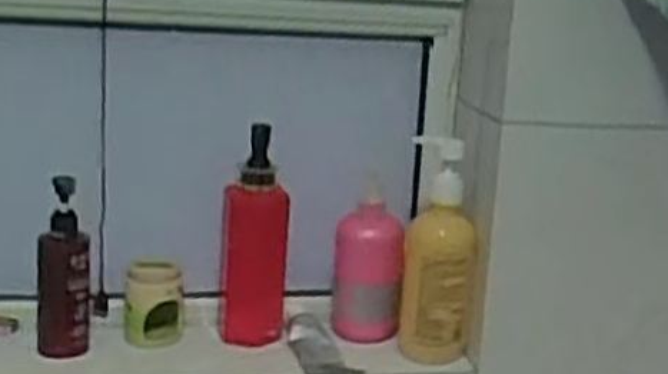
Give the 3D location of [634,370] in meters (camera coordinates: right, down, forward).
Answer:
(0.311, 0.190, 1.113)

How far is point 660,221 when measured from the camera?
108.5 centimetres

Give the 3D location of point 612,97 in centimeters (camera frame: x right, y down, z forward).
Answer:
(27.6, -8.9, 106.2)

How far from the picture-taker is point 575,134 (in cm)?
104.8

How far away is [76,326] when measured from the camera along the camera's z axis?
3.704 ft

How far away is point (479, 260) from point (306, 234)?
0.684 ft

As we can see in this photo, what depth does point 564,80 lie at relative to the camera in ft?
3.353

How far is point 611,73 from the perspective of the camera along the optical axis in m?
1.057

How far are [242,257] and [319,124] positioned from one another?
16.2cm

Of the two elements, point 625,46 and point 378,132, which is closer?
point 625,46

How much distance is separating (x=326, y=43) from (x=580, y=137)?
0.925 feet

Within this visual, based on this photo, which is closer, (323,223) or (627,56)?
(627,56)

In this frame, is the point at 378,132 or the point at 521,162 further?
the point at 378,132

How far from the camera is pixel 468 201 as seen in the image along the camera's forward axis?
1070mm

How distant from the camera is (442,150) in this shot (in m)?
1.055

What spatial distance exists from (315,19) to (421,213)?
23.5 centimetres

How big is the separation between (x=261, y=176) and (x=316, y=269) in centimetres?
18.0

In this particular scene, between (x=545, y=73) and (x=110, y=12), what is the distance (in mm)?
446

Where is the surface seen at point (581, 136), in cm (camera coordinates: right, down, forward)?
(24.2, -5.0, 105.0)

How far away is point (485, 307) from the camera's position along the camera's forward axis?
3.550 ft

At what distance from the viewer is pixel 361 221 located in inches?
43.51
